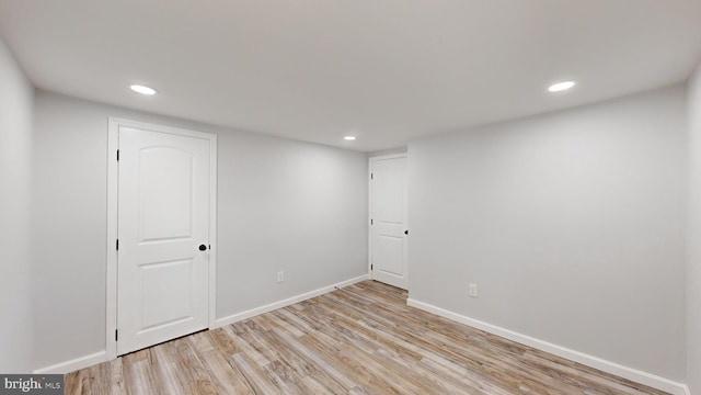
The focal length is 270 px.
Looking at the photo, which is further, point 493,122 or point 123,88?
point 493,122

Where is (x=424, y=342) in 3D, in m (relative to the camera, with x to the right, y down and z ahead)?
(0.72, 1.41, 2.61)

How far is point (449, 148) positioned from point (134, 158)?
322 centimetres

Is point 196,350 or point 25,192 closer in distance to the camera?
point 25,192

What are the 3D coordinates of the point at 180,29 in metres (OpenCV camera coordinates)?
(-0.79, -0.78, 1.24)

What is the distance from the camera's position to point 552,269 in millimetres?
2430

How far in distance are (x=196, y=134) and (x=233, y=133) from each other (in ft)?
1.32

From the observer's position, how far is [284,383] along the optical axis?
80.6 inches

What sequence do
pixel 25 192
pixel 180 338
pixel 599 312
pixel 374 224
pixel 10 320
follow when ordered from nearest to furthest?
pixel 10 320 → pixel 25 192 → pixel 599 312 → pixel 180 338 → pixel 374 224

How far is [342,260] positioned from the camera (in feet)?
14.1

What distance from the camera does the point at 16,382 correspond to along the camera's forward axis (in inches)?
62.1

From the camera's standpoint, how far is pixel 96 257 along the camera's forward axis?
222 cm

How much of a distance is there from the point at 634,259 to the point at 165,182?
4.03 m

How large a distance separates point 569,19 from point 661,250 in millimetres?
1930

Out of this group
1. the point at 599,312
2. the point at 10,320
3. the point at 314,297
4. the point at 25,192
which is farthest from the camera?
the point at 314,297

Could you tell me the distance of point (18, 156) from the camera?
5.22ft

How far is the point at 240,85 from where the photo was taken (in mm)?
1869

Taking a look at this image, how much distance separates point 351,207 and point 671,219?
11.1 feet

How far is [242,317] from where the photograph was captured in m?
3.09

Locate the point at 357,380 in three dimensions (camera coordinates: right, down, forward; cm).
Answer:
(6, 142, 208)

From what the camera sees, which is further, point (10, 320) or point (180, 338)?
point (180, 338)

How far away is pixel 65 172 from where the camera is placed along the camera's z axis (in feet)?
6.85

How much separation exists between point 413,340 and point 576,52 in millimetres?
2577
